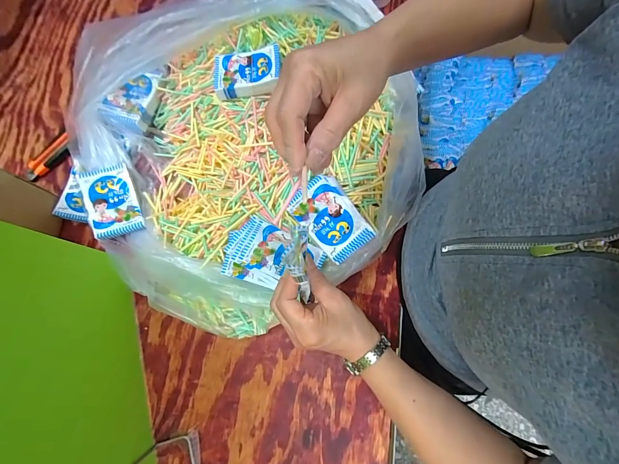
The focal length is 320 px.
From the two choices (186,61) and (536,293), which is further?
(186,61)

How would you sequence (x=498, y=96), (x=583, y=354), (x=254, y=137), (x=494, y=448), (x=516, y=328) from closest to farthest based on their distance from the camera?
1. (x=583, y=354)
2. (x=516, y=328)
3. (x=494, y=448)
4. (x=254, y=137)
5. (x=498, y=96)

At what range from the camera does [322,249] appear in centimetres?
44.1

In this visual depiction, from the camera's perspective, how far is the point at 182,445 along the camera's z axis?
1.445ft

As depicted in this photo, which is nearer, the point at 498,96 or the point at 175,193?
the point at 175,193

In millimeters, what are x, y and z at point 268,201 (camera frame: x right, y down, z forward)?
(-62, -46, 477)

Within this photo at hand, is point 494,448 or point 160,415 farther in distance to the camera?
point 160,415

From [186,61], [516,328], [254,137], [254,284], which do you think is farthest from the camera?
[186,61]

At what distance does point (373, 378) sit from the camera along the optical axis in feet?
1.065

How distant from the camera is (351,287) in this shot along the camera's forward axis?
486 millimetres

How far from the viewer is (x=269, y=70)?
49.4 centimetres

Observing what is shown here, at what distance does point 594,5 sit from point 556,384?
0.832 feet

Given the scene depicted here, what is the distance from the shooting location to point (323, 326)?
30.5cm

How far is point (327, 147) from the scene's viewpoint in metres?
0.241

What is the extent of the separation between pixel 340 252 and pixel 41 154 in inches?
21.92

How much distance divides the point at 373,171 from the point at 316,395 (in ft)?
1.106

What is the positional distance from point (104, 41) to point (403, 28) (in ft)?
1.589

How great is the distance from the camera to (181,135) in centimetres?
53.4

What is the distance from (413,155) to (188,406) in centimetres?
48.9

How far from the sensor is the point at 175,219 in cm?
47.8

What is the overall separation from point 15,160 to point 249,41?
471mm

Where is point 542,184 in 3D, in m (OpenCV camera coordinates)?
(0.151, -0.031, 0.205)

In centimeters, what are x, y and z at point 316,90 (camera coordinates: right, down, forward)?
(0.5, -10.1, 22.5)
